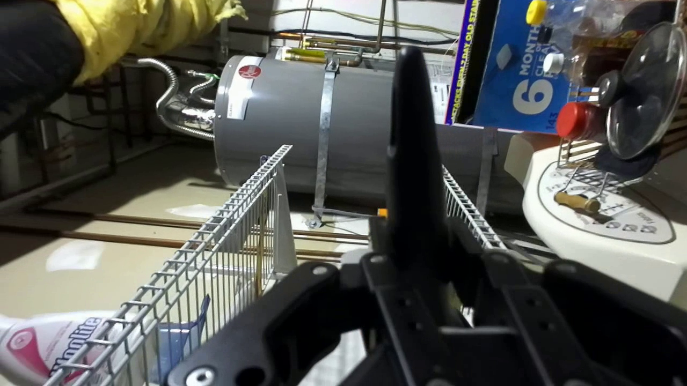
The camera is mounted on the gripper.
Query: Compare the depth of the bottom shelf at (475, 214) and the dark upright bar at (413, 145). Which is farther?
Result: bottom shelf
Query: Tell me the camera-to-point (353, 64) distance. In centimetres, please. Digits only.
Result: 146.7
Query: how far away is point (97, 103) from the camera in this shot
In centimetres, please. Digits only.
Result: 167.8
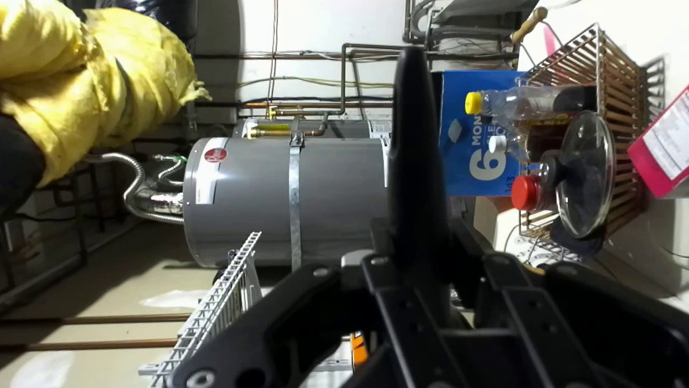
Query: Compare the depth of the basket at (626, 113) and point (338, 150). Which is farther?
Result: point (338, 150)
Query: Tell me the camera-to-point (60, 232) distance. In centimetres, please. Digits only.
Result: 162.8
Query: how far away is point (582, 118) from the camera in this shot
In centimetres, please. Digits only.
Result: 57.9
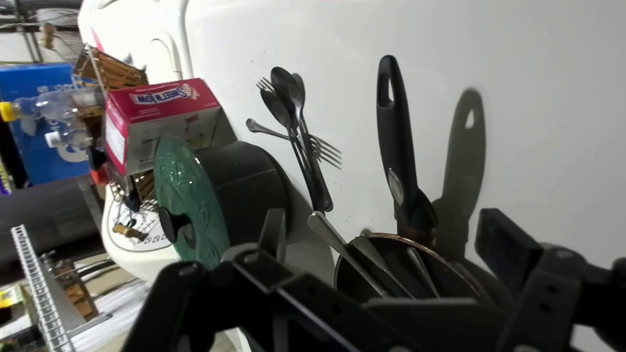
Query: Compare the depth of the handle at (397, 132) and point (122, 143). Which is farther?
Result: point (122, 143)
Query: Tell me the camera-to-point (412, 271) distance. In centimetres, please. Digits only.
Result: 36.0
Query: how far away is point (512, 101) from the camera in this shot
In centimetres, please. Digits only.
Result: 26.7
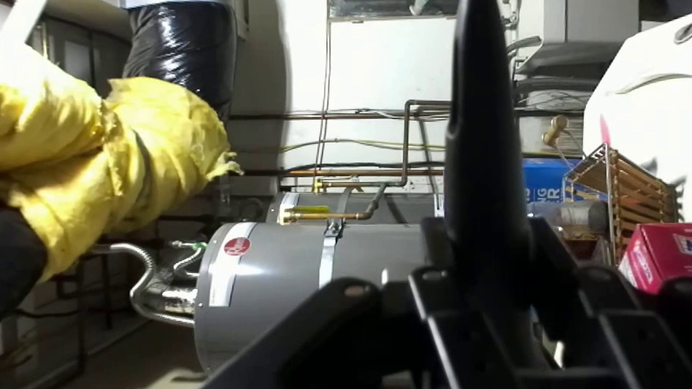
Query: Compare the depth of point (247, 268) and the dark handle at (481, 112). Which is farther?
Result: point (247, 268)
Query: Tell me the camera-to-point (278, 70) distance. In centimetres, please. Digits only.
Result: 251.7
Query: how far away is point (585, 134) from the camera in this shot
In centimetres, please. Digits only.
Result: 111.1
